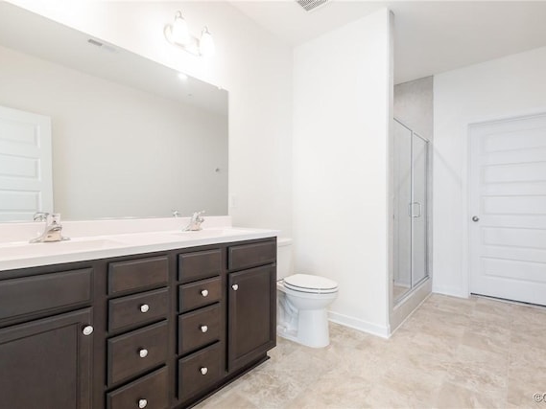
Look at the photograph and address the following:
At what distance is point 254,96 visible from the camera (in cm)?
253

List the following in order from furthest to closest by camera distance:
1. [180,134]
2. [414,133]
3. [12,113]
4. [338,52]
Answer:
[414,133] > [338,52] > [180,134] > [12,113]

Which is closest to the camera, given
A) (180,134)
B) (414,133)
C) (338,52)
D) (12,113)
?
(12,113)

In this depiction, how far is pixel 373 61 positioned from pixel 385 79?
0.67 ft

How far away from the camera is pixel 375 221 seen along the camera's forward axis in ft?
7.68

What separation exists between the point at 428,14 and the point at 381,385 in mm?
2781

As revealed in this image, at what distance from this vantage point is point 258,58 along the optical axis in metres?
2.56

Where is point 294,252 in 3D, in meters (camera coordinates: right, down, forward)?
(0.22, 0.49, 2.92)

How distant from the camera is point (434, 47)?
9.26 feet

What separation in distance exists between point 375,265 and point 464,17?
2205mm

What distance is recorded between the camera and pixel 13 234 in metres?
1.37

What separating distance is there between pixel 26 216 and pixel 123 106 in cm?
78

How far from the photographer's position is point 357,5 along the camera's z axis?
226 centimetres

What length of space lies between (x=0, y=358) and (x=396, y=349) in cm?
214

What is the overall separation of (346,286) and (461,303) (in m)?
1.48

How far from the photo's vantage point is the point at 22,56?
1.42m

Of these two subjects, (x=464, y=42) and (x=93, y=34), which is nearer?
(x=93, y=34)

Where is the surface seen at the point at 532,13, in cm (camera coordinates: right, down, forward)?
(212, -156, 227)

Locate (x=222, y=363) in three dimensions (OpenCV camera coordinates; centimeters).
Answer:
(-27, 86, 158)

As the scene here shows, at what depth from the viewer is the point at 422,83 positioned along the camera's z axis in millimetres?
3507

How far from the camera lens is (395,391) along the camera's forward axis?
5.21 ft

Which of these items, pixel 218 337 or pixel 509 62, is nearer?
pixel 218 337
